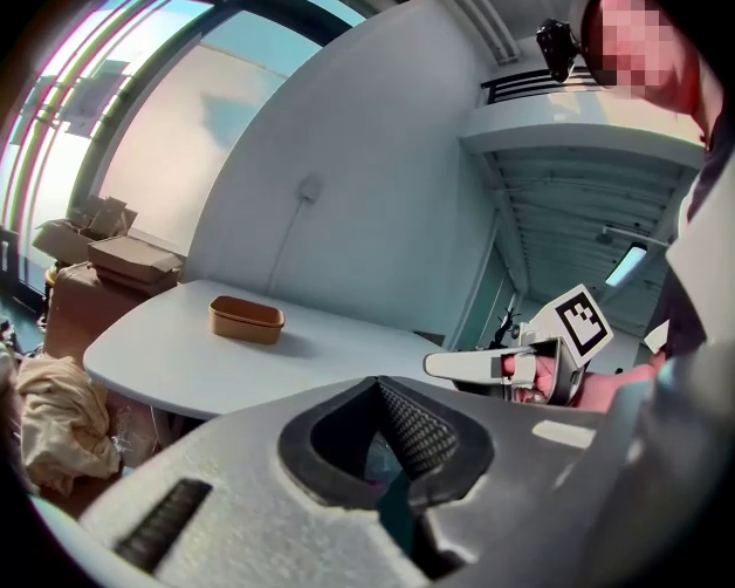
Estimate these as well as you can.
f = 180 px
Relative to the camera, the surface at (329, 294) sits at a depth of 91.5 centimetres.
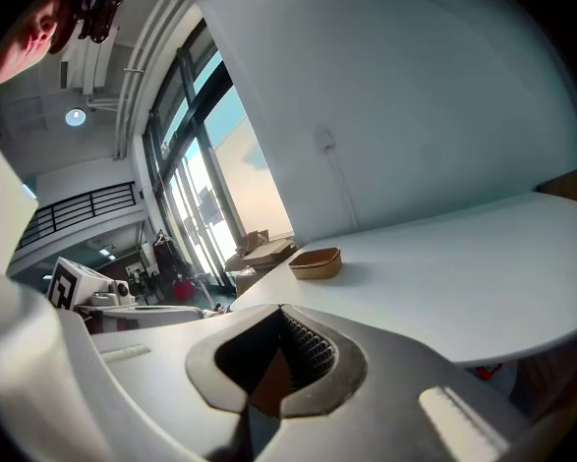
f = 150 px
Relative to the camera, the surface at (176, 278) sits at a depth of 244.8 centimetres.
